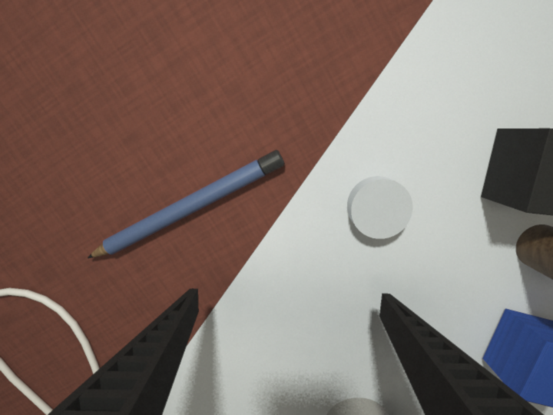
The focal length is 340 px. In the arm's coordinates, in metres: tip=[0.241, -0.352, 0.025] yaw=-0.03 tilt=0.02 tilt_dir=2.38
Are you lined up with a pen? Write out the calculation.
Pen: pixel (190, 204)
Going straight down, the gripper lands at: (288, 273)
Offset right in the picture ≈ -0.057 m
Offset up in the picture ≈ 0.043 m
Picture right, in the arm's axes = (cos(yaw), sin(yaw)) = (cos(-0.03), sin(-0.03)) = (1.000, -0.030)
Picture up, in the arm's axes = (-sin(yaw), cos(yaw)) = (0.030, 1.000)
Move = offset right * picture right + offset up * picture up = -0.057 * (1.000, -0.030) + 0.043 * (0.030, 1.000) = (-0.056, 0.045) m
New position = tip + move = (0.241, -0.352) + (-0.056, 0.045) = (0.185, -0.307) m
Distance to move = sqrt((-0.056)^2 + 0.045^2) = 0.072 m
Lined up (within 0.02 m)? 0.072 >= 0.02, so no
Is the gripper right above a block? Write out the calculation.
Block: pixel (521, 170)
Going straight down, the gripper lands at: (288, 273)
Offset right in the picture ≈ 0.110 m
Offset up in the picture ≈ 0.070 m
Picture right, in the arm's axes = (cos(yaw), sin(yaw)) = (cos(-0.03), sin(-0.03)) = (1.000, -0.030)
Picture up, in the arm's axes = (-sin(yaw), cos(yaw)) = (0.030, 1.000)
Move = offset right * picture right + offset up * picture up = 0.110 * (1.000, -0.030) + 0.070 * (0.030, 1.000) = (0.112, 0.067) m
New position = tip + move = (0.241, -0.352) + (0.112, 0.067) = (0.353, -0.285) m
Distance to move = sqrt(0.112^2 + 0.067^2) = 0.131 m
Lined up (within 0.02 m)? 0.131 >= 0.02, so no
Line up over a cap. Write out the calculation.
Cap: pixel (379, 207)
Going straight down, the gripper lands at: (288, 273)
Offset right in the picture ≈ 0.048 m
Offset up in the picture ≈ 0.046 m
Picture right, in the arm's axes = (cos(yaw), sin(yaw)) = (cos(-0.03), sin(-0.03)) = (1.000, -0.030)
Picture up, in the arm's axes = (-sin(yaw), cos(yaw)) = (0.030, 1.000)
Move = offset right * picture right + offset up * picture up = 0.048 * (1.000, -0.030) + 0.046 * (0.030, 1.000) = (0.049, 0.045) m
New position = tip + move = (0.241, -0.352) + (0.049, 0.045) = (0.290, -0.307) m
Distance to move = sqrt(0.049^2 + 0.045^2) = 0.067 m
Lined up to begin with (within 0.02 m)? 0.067 >= 0.02, so no
